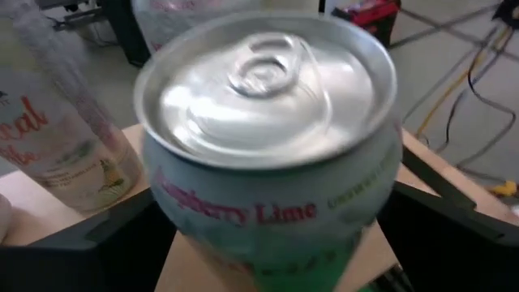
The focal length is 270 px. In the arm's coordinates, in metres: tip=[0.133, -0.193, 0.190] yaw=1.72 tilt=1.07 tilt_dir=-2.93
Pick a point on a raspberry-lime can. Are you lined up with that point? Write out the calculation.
Raspberry-lime can: at (272, 145)
Spot straight below the gripper: (284, 190)
Gap right in the picture: about -0.003 m
Gap up in the picture: about -0.018 m (measured in the arm's xy plane; from this camera angle, the point appears above the landing spot)
Picture right, in the arm's axes = (cos(yaw), sin(yaw)) = (cos(1.72), sin(1.72)) = (-0.149, 0.989)
Picture up, in the arm's axes = (-sin(yaw), cos(yaw)) = (-0.989, -0.149)
Move = gap right * picture right + gap up * picture up = -0.003 * (-0.149, 0.989) + (-0.018) * (-0.989, -0.149) = (0.018, 0.000) m
Goal = tip + move = (0.133, -0.193) + (0.018, 0.000) = (0.151, -0.193) m
Length of the move = sqrt(0.018^2 + 0.000^2) = 0.018 m
Lined up (within 0.02 m)? 0.018 < 0.02, so yes
